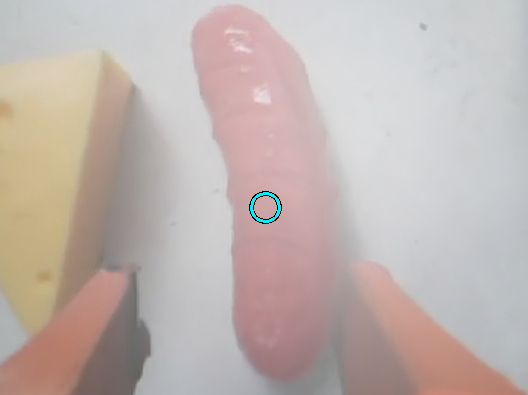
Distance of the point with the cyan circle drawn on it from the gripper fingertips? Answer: About 37 mm
